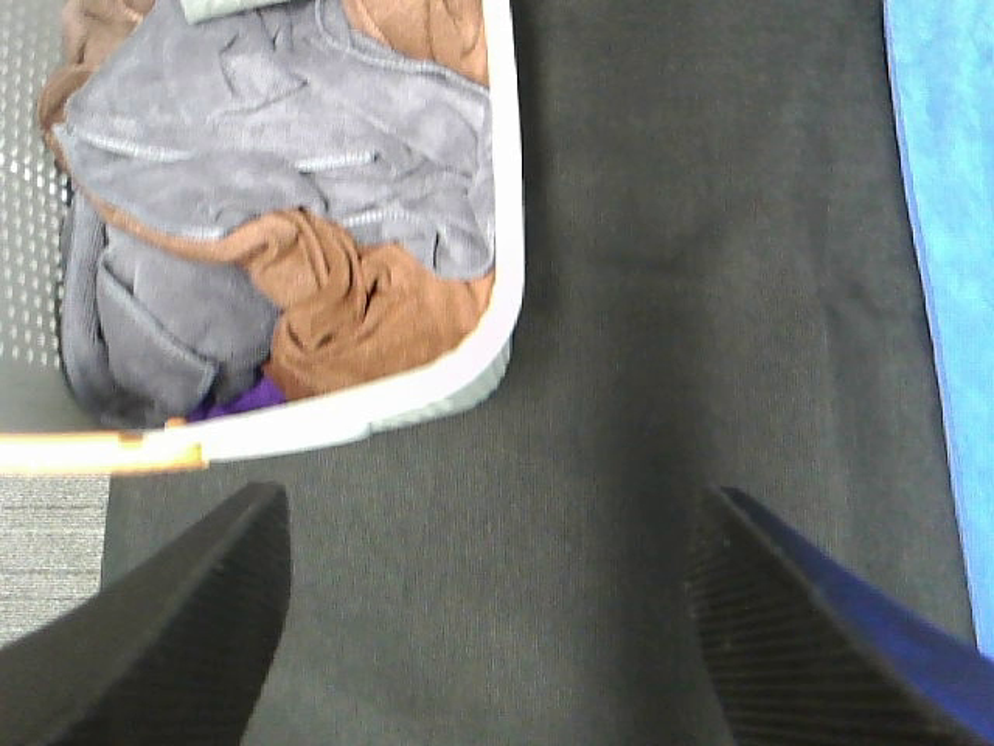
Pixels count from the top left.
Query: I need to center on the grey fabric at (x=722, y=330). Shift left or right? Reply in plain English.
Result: In this image, the grey fabric at (x=722, y=330) sits on the gripper's right.
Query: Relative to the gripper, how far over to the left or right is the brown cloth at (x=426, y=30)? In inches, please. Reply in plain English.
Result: Centering the tool tip on the brown cloth at (x=426, y=30) calls for a sideways translation of 1.3 in to the left.
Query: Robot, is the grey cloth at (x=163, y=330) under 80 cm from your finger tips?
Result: Yes
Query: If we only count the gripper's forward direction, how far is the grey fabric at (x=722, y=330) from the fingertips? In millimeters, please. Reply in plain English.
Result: Along where the gripper points, the separation between its tips and the grey fabric at (x=722, y=330) is 320 mm.
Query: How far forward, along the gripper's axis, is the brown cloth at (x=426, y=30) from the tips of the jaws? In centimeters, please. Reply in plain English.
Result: Counting only the direction the gripper points, the brown cloth at (x=426, y=30) is ahead of the jaw tips by 37.0 cm.
